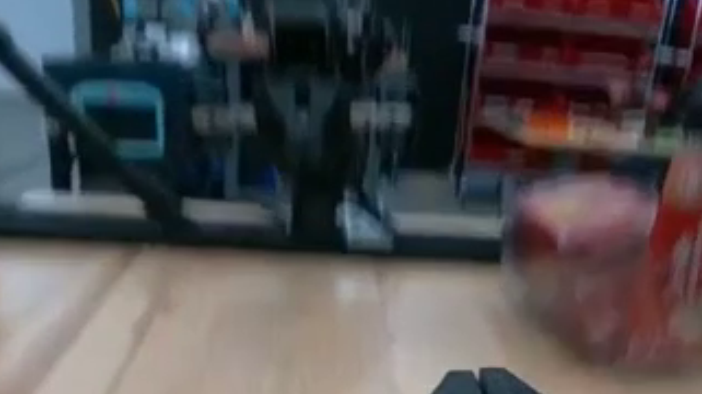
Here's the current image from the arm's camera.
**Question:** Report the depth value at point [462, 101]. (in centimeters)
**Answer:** Approx. 420.7 cm

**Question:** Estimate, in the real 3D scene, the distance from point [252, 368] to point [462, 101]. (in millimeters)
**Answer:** Approx. 3838 mm

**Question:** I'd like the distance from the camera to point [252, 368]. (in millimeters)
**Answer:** Approx. 499 mm

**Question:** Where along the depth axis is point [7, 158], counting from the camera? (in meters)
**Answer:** Approx. 3.985 m

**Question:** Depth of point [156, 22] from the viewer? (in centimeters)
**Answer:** Approx. 278.9 cm

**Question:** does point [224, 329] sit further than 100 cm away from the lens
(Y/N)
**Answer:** N

